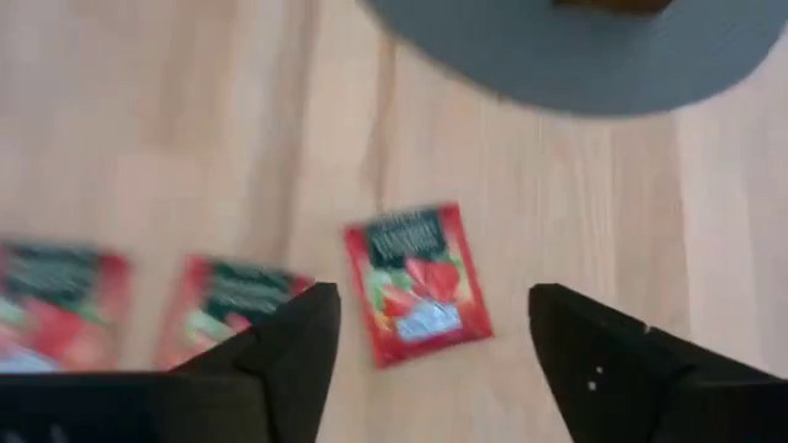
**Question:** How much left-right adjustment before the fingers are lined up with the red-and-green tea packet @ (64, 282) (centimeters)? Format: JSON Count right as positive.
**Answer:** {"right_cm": -16.9}

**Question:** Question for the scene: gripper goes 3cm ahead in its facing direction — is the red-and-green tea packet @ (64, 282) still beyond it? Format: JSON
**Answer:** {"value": true}

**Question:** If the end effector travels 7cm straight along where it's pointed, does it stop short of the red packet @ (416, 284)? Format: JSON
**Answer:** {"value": true}

